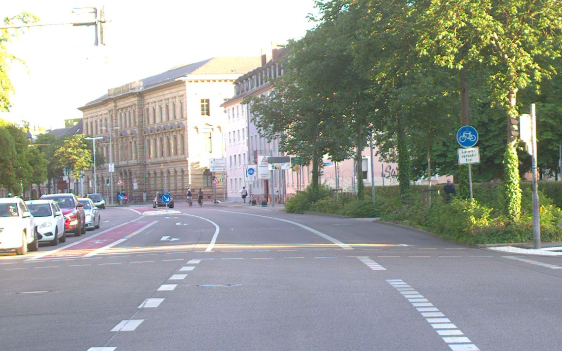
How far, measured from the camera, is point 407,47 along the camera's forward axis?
43.7m

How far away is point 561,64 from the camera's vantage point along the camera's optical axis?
38.2 metres

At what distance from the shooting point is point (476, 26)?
38.2m

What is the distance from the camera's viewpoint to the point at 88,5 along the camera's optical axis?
35243mm

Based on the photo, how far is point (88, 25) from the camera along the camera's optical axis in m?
35.2

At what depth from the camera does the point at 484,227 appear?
3909 cm

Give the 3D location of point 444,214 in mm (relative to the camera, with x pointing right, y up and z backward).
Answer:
(5361, -1288, -49289)

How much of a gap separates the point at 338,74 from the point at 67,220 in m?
14.8

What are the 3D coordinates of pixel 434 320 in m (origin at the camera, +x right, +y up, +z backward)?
(1.71, -1.61, -16.72)

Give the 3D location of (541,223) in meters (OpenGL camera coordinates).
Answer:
(6.43, -1.17, -36.91)

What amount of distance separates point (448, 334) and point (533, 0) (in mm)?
21573

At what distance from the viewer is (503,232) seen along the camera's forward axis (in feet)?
121

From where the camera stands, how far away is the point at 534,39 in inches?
1430

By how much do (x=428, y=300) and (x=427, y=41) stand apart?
19.9 metres

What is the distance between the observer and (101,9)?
35179mm

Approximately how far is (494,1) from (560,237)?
239 inches

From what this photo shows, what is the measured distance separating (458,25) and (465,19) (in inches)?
34.0
